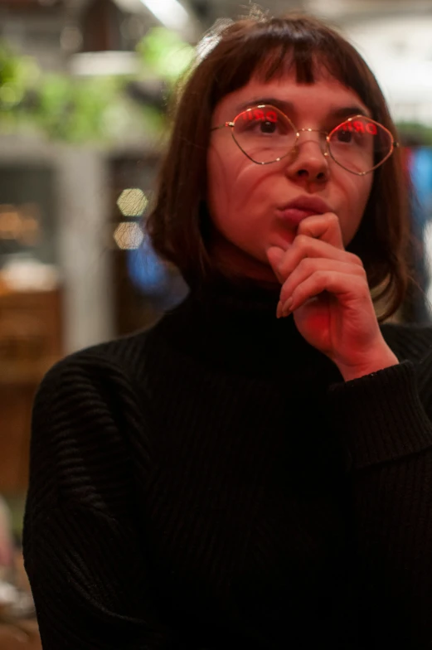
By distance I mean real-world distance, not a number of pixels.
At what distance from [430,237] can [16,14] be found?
282 cm

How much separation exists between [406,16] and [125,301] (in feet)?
11.3

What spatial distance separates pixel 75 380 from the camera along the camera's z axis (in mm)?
1022

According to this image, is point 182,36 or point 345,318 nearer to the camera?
point 345,318

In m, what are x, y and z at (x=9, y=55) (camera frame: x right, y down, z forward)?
(-1.12, -1.47, 4.35)

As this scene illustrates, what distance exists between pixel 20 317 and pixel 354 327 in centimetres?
511

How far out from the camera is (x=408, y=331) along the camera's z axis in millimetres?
1176

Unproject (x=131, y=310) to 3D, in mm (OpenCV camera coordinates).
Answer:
(-735, -126, 6969)

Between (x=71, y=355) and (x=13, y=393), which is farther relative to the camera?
(x=13, y=393)

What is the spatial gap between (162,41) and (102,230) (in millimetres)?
2061

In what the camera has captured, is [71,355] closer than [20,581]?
Yes

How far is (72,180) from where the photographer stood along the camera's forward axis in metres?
6.64

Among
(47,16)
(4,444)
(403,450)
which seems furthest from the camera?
(4,444)

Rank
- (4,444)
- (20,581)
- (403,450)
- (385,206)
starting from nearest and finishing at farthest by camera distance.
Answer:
(403,450)
(385,206)
(20,581)
(4,444)

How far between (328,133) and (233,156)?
4.9 inches

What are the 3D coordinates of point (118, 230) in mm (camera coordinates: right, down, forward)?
(-479, -461, 3924)

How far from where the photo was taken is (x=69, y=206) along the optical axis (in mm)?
6621

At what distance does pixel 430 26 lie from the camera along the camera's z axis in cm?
460

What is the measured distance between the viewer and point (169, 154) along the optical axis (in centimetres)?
115

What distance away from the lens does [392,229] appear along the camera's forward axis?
3.75 ft

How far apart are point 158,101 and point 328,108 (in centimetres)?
485

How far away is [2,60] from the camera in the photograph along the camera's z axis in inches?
164

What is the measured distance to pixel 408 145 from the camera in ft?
15.5
